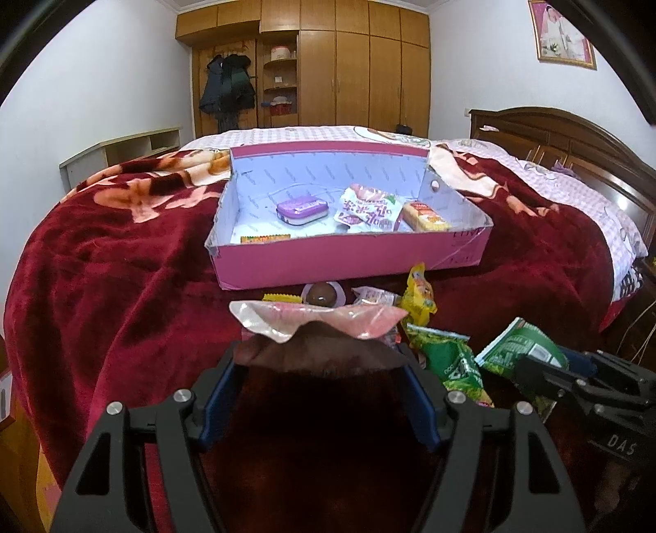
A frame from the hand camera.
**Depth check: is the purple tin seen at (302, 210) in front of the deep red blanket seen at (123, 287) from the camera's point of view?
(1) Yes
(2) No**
(2) No

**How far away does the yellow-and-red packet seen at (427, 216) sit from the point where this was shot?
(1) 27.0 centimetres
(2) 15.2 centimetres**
(1) 27.0 centimetres

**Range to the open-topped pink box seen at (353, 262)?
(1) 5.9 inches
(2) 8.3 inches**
(2) 8.3 inches

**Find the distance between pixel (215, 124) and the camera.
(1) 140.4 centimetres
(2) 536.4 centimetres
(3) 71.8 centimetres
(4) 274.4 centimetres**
(4) 274.4 centimetres

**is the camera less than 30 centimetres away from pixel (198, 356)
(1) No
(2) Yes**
(2) Yes

